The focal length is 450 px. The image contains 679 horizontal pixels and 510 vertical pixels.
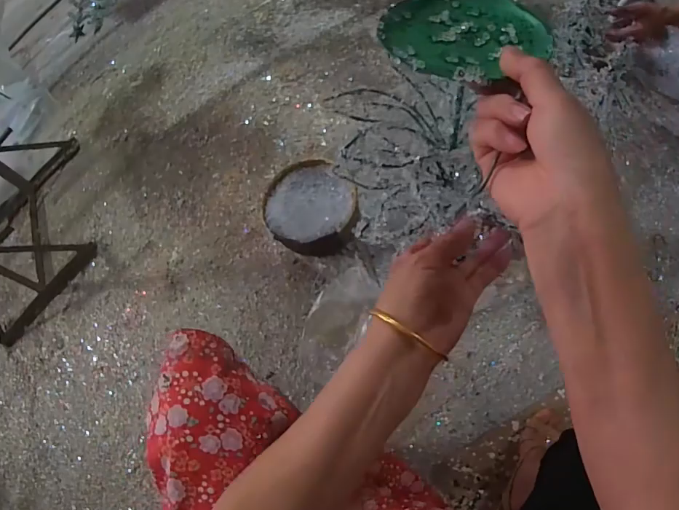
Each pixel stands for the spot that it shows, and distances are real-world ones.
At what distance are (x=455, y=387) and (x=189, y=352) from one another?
0.509 m

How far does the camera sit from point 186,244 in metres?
0.956

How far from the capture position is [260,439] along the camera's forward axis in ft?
1.191

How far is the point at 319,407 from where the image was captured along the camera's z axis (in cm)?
28.5

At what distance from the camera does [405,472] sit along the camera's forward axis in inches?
21.25

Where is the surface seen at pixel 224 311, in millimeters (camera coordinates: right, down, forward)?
(-233, 107, 877)

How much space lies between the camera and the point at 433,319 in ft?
0.965

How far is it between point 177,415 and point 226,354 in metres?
0.073

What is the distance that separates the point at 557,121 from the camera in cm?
19.2

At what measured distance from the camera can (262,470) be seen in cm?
27.8

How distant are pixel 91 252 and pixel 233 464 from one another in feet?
2.864

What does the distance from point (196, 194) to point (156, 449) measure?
73.6 cm

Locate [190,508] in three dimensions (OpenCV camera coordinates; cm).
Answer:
(-14.1, 20.6, 32.6)

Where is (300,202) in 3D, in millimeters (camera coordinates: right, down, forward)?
(-74, -97, 826)

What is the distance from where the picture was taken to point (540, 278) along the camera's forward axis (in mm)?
207

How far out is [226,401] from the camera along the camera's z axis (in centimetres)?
36.2

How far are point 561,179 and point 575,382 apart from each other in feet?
0.364
